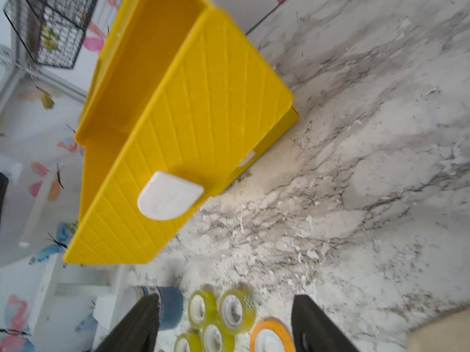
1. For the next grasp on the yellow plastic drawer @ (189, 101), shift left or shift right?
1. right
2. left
2
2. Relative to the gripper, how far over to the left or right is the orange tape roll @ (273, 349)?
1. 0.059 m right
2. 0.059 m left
1
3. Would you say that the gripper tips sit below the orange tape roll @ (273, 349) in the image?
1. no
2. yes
1
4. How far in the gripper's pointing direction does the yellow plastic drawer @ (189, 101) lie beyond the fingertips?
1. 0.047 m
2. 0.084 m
1
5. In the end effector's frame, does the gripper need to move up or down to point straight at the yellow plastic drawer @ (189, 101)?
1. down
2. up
2
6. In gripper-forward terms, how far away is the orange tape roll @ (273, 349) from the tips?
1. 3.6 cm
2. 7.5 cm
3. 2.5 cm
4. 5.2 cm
2
